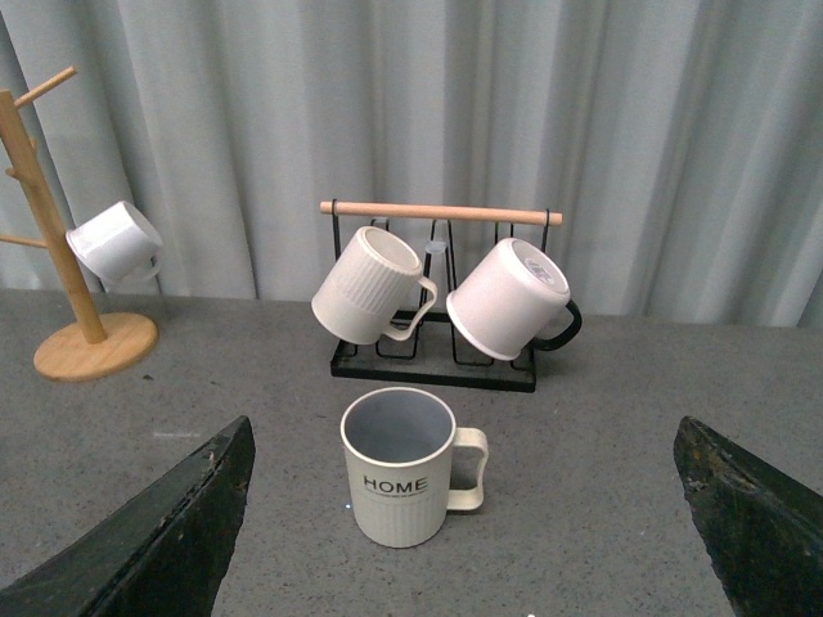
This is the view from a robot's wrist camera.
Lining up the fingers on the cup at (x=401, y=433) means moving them 1.8 cm to the left and 23.1 cm down.
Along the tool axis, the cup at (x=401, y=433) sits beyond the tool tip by 24.5 cm.
